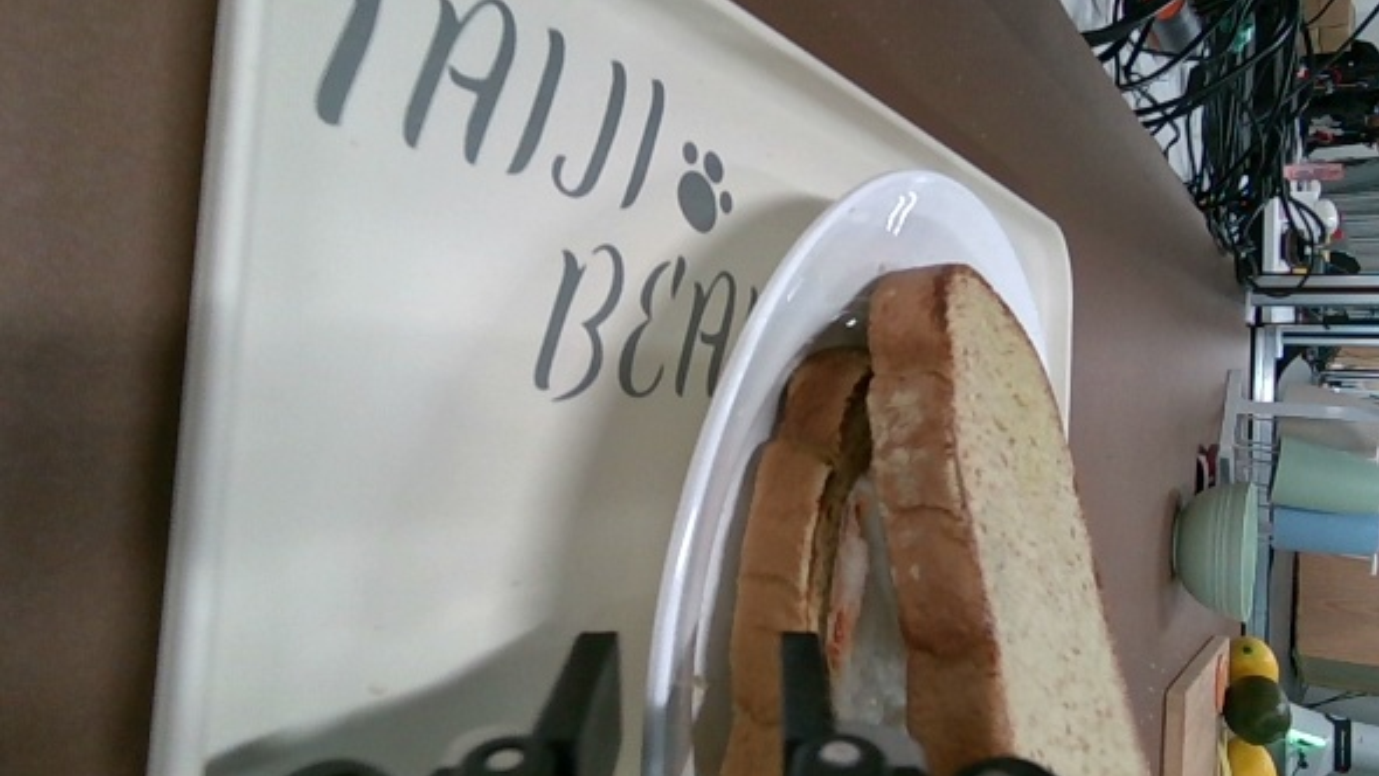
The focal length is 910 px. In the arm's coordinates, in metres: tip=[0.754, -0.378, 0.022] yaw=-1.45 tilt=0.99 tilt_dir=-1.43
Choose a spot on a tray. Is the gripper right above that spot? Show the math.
Tray: pixel (400, 426)
Going straight down, the gripper lands at: (697, 684)
Offset right in the image ≈ -0.042 m
Offset up in the image ≈ 0.051 m
Image right, in the arm's axes = (cos(yaw), sin(yaw)) = (cos(-1.45), sin(-1.45)) = (0.121, -0.993)
Image up, in the arm's axes = (-sin(yaw), cos(yaw)) = (0.993, 0.121)
Move = offset right × image right + offset up × image up = -0.042 × (0.121, -0.993) + 0.051 × (0.993, 0.121) = (0.046, 0.048) m
Target = tip + move = (0.754, -0.378) + (0.046, 0.048) = (0.800, -0.330) m
Length of the move = √(0.046² + 0.048²) = 0.066 m
Lined up (within 0.02 m)? 0.066 ≥ 0.02, so no
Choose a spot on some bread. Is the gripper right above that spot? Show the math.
Bread: pixel (1006, 520)
Going straight down, the gripper lands at: (697, 684)
Offset right in the image ≈ 0.063 m
Offset up in the image ≈ 0.020 m
Image right, in the arm's axes = (cos(yaw), sin(yaw)) = (cos(-1.45), sin(-1.45)) = (0.121, -0.993)
Image up, in the arm's axes = (-sin(yaw), cos(yaw)) = (0.993, 0.121)
Move = offset right × image right + offset up × image up = 0.063 × (0.121, -0.993) + 0.020 × (0.993, 0.121) = (0.027, -0.060) m
Target = tip + move = (0.754, -0.378) + (0.027, -0.060) = (0.781, -0.438) m
Length of the move = √(0.027² + (-0.060)²) = 0.066 m
Lined up (within 0.02 m)? 0.066 ≥ 0.02, so no
